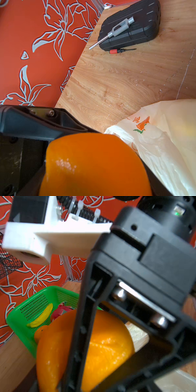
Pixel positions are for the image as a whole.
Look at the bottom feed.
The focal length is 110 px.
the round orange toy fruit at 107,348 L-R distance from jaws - right: 12 mm
